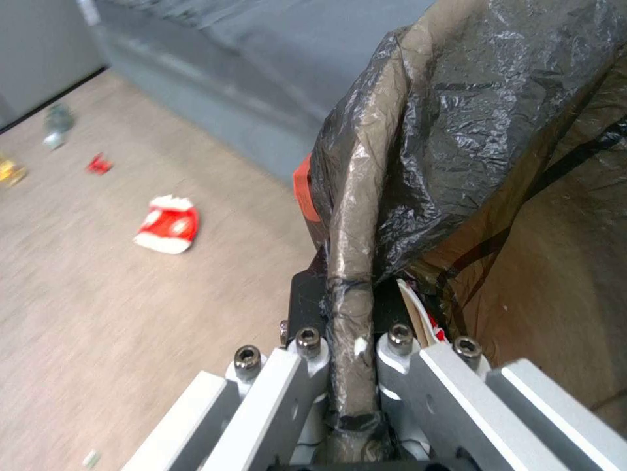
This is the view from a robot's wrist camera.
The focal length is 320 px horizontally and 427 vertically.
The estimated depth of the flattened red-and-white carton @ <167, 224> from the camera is 76.0 centimetres.
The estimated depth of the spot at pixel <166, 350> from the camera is 58.4 centimetres.
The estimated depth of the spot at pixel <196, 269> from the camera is 68.5 centimetres.
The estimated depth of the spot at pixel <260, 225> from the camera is 74.6 centimetres.
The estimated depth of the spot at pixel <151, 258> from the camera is 72.1 centimetres.
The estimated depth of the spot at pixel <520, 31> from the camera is 12.0 centimetres.
